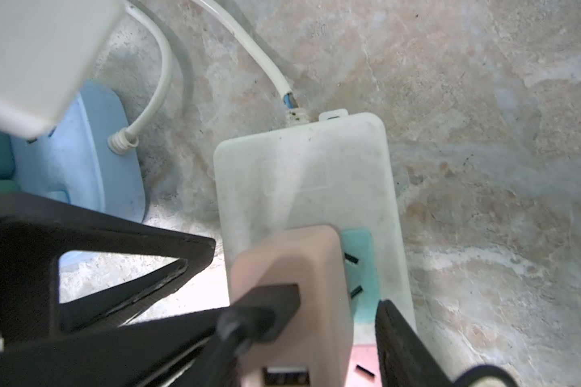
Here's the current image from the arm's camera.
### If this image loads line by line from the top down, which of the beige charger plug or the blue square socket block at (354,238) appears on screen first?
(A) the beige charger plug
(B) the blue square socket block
B

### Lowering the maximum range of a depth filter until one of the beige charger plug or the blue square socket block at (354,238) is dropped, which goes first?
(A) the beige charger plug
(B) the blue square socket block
B

